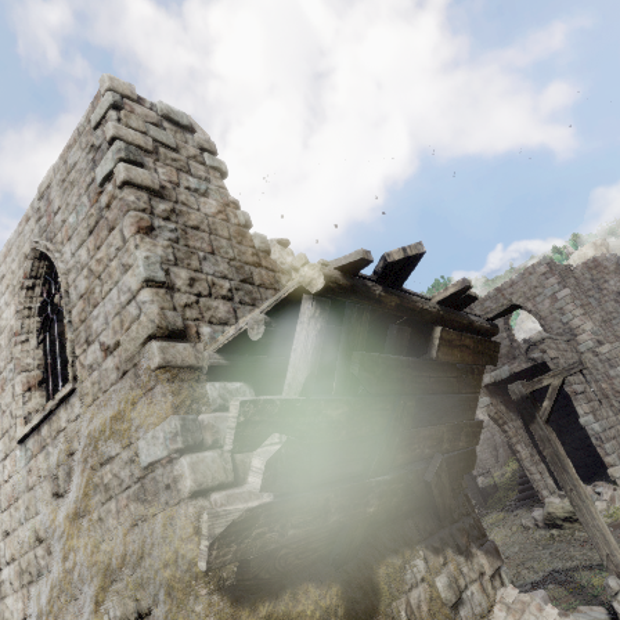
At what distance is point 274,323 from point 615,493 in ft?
55.4

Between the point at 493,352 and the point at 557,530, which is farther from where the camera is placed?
the point at 557,530

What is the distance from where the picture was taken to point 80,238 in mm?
6767

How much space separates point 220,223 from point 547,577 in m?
13.2

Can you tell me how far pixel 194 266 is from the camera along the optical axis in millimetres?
6149

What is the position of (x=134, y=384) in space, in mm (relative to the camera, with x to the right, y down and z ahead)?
(-2044, 857, 5145)

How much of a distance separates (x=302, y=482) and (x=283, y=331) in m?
1.59

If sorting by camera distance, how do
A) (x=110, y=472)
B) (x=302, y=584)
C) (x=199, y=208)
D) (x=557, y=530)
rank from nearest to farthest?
(x=302, y=584)
(x=110, y=472)
(x=199, y=208)
(x=557, y=530)

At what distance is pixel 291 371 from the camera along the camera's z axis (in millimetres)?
4489

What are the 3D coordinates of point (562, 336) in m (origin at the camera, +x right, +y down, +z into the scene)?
(12.71, 1.34, 22.56)

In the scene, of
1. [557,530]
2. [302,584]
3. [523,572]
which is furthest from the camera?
[557,530]

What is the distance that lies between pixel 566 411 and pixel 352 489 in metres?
22.6

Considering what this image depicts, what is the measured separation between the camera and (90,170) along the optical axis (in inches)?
271

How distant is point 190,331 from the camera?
545 cm

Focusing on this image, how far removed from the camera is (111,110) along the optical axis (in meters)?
6.73

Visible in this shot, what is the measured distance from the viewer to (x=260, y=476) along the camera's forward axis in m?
3.50

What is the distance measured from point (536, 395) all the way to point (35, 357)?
957 inches

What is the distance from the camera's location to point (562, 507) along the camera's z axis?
1577 centimetres

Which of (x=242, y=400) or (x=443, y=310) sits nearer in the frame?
(x=242, y=400)

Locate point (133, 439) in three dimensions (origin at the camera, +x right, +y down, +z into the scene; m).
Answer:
(-2.00, 1.45, 5.00)

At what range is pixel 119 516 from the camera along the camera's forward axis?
4.97 meters

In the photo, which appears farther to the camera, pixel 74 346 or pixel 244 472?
pixel 74 346

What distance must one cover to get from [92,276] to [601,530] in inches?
374
